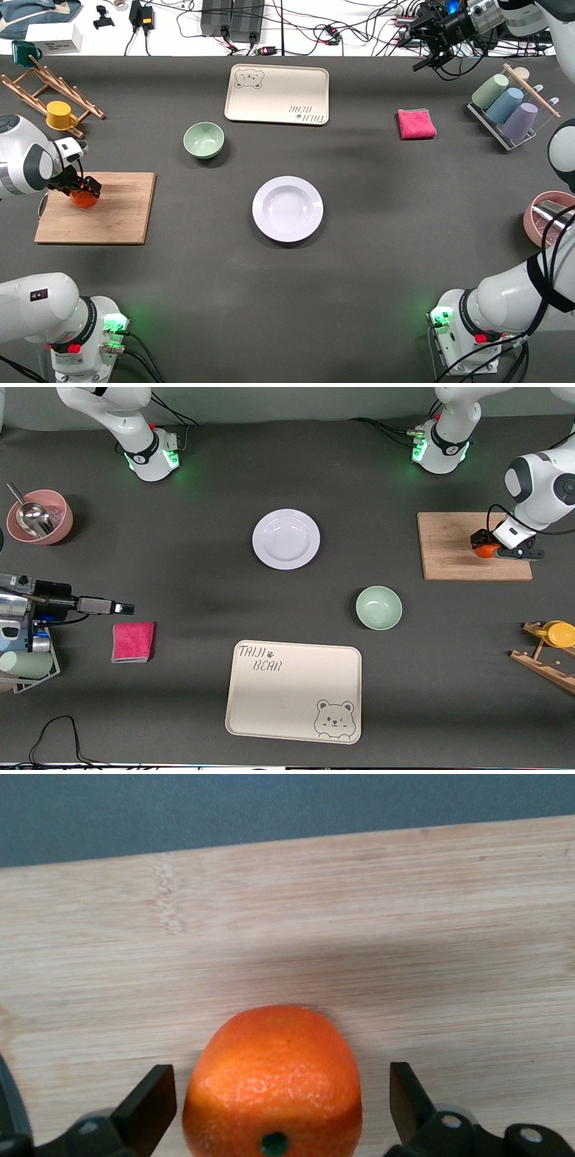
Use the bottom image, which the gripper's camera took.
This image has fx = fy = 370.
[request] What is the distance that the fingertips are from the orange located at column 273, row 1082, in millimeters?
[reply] It's 48 millimeters.
